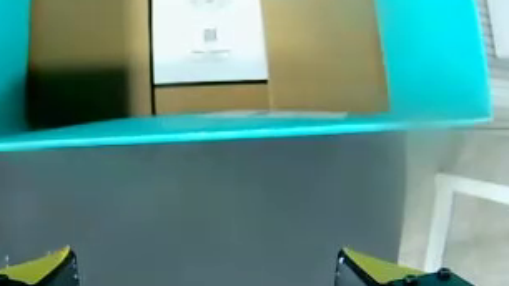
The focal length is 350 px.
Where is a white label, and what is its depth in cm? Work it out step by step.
Location: (205, 14)
Opposite edges: (151, 12), (259, 8)
Size in the image = √((259 - 151)² + (12 - 8)²) = 108 px
Physical size ≈ 11.2 cm
Distance from the camera = focal length · physical size / size in the image = 350 · 11.2 / 108 = 36.3 cm
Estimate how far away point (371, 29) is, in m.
0.34
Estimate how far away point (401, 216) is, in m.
0.35
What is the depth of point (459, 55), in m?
0.22
